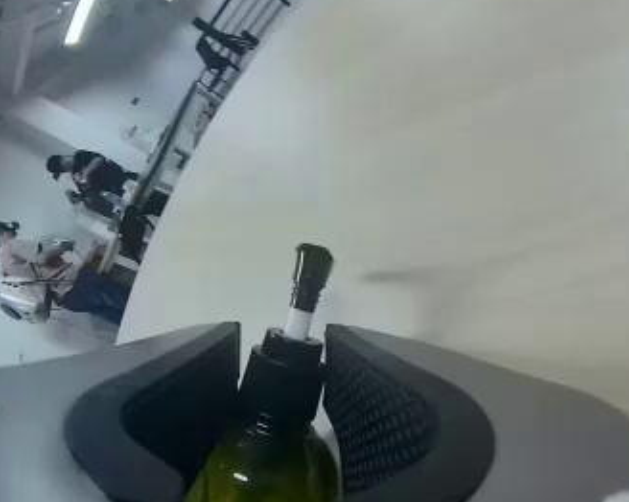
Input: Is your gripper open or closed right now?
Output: It is partly open, with its fingers closed around the neck of a bottle.
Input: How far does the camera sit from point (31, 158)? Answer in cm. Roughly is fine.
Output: Depth: 189 cm.
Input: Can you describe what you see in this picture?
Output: My gripper's dark padded fingers are around the neck of a green bottle with a black and white top, in front of a pale surface, with people working in a room in the background on the left.
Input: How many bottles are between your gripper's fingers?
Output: Just one.
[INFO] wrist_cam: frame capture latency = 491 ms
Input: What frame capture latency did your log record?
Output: The log recorded a frame capture latency of 491 ms.
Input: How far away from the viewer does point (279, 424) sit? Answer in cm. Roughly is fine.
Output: I'd estimate 11 cm.
